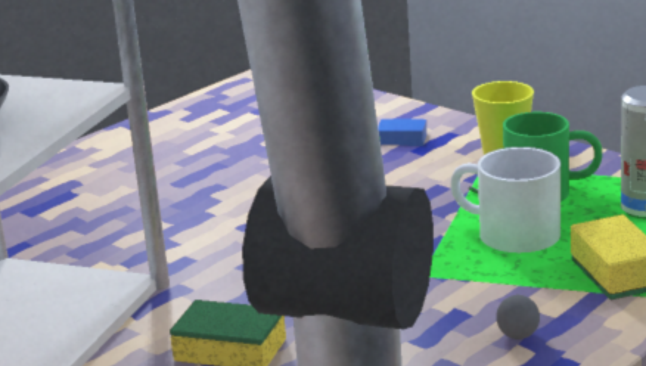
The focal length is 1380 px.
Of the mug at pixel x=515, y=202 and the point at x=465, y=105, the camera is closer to the mug at pixel x=515, y=202.
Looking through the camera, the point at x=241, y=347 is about 4.0 ft away.
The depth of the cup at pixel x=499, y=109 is 5.2 ft.
